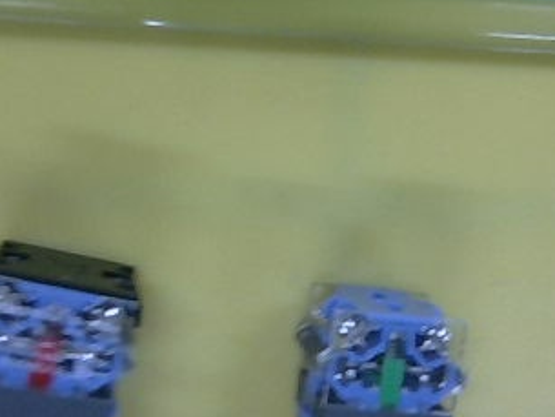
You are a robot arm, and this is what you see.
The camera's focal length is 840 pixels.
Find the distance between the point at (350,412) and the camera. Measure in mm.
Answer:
200 mm
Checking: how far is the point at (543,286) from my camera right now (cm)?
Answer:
23 cm
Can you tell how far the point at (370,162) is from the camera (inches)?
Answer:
9 in
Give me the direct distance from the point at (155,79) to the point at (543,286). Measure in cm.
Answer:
12 cm
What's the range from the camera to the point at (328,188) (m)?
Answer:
0.22 m
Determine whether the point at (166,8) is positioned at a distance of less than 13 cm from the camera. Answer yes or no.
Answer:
No
